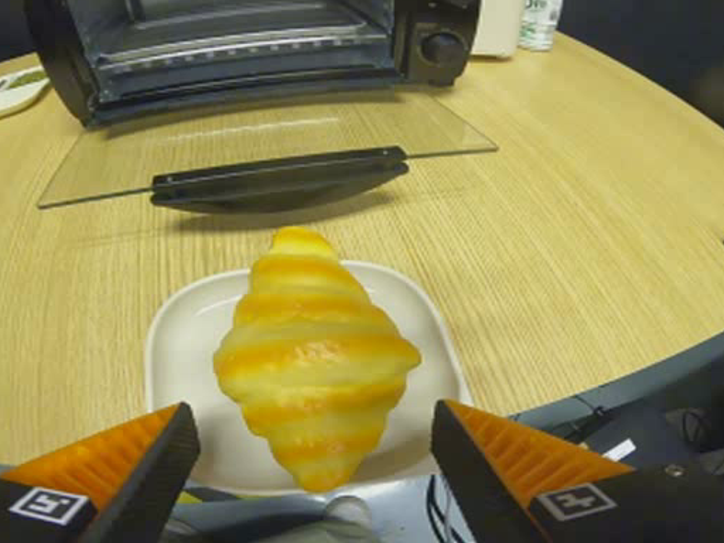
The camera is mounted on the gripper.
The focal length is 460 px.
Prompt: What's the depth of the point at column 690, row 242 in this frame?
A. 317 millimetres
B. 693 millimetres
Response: A

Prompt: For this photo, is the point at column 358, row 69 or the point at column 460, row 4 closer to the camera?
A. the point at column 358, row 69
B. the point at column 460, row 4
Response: B

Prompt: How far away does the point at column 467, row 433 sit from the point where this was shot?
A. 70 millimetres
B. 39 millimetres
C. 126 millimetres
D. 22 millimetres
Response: C

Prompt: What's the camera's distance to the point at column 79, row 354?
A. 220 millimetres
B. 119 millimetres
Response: A

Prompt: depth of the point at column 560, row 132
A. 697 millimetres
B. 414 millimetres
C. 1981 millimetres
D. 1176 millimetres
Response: B

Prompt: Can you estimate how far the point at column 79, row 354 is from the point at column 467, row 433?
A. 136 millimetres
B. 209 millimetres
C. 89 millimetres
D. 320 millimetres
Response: B

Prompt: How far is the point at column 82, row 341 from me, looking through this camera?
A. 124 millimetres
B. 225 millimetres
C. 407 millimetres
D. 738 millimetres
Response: B

